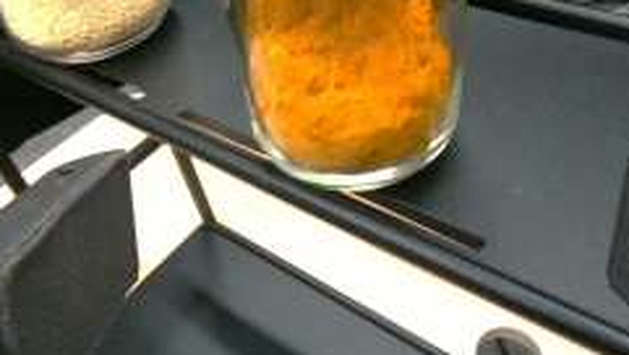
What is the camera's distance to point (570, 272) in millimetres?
124

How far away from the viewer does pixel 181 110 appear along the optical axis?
18.2cm

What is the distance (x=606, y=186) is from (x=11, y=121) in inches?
54.79

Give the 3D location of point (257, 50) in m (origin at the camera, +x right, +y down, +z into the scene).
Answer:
(-0.013, -0.029, 0.128)

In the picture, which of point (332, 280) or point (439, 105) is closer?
point (439, 105)

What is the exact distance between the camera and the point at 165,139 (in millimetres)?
168

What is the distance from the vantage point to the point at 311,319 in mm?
441

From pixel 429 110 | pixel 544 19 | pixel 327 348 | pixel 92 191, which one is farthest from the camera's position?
pixel 327 348

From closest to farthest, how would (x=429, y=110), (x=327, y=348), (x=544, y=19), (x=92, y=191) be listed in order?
(x=92, y=191) → (x=429, y=110) → (x=544, y=19) → (x=327, y=348)

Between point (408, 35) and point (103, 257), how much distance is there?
0.07m

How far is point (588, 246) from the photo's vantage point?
128 millimetres

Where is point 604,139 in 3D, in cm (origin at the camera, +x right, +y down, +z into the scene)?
(7.8, -1.0, 15.1)

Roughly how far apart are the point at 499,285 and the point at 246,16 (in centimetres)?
7.9

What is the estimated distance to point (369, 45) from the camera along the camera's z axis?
4.62 inches

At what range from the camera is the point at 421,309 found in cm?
44.8

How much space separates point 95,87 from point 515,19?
0.15m

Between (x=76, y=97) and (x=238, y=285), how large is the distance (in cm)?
30.3

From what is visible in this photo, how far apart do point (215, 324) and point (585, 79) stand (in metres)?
0.35

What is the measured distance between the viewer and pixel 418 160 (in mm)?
140

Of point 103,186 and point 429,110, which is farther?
point 429,110

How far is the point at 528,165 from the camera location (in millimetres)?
148

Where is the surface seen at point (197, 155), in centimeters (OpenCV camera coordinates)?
(-3.3, -0.7, 16.2)

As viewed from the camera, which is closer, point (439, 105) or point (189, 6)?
point (439, 105)
